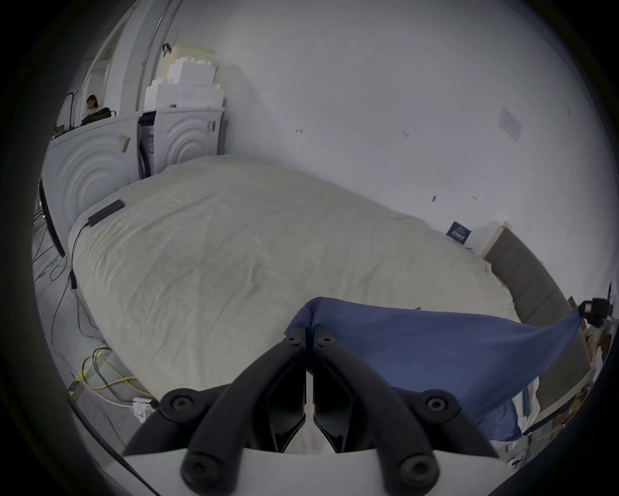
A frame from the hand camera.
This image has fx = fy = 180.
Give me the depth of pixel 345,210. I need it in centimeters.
77.5 cm or so.
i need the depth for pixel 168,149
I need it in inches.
About 28.7 in.
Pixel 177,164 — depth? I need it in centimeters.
Around 75.7 cm.
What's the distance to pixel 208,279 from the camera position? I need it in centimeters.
Roughly 33.5 cm.
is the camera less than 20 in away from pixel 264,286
yep
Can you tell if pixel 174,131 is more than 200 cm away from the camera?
nope
